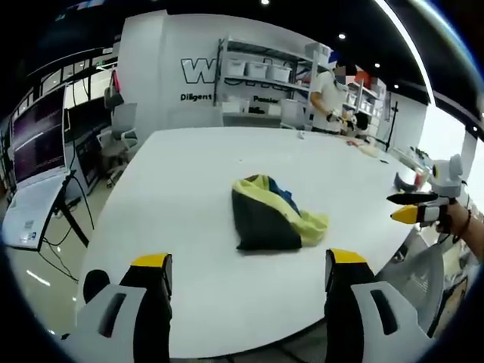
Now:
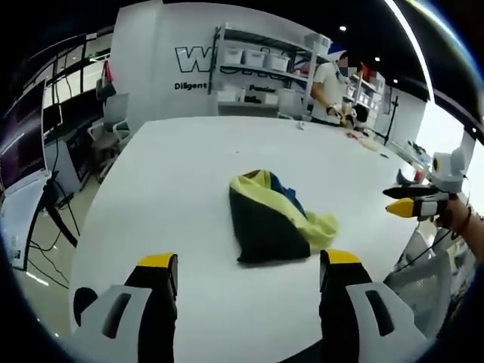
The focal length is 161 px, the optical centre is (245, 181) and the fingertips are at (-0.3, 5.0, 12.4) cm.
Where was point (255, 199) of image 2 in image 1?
[255, 198]
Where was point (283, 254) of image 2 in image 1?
[278, 245]
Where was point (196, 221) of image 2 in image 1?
[201, 218]
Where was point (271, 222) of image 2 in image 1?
[268, 218]
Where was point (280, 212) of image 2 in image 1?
[276, 210]
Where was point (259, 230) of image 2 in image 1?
[256, 223]
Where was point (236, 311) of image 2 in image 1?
[233, 294]
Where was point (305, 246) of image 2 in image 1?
[297, 239]
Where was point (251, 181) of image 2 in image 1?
[251, 183]
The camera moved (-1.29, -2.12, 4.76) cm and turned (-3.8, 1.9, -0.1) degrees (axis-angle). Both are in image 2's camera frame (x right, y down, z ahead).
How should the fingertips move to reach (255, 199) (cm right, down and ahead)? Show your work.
In image 1: (255, 198)
Lens distortion: small
Without the rotation = (255, 198) rotated by (3.8, -1.9, 0.1) degrees = (250, 187)
Disparity in y = 187 - 199 = -12 px
Pixels from centre = 187 - 181 = 6 px
Depth = (focal length · move down - pixels from centre · move ahead) / disparity = (161 · (-2.12) - 6 · 4.76) / (-12) = (-341.32 - 28.56) / (-12) = -369.88 / (-12) = 30.8 cm
Right of the camera = (x - centre x) · depth / focal length = (255 - 245) · 30.8 / 161 = 1.9 cm
Down from the camera = (y - centre y) · depth / focal length = (199 - 181) · 30.8 / 161 = 3.4 cm
From the fingertips = (right, down, depth) - fingertips = (1.9, 3.4, 30.8) - (-0.3, 5.0, 12.4) = (2.2, -1.6, 18.4) cm
Is that point where the fingertips would close? no
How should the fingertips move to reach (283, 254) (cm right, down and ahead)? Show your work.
In image 1: (278, 245)
Lens distortion: too large to triangulate
Estimated depth ≈ 25.1 cm
Right of the camera ≈ 6.6 cm
Down from the camera ≈ 12.6 cm
From the fingertips = (right, down, depth) - fingertips = (6.6, 12.6, 25.1) - (-0.3, 5.0, 12.4) = (6.9, 7.6, 12.7) cm
Is that point where the fingertips would close? no
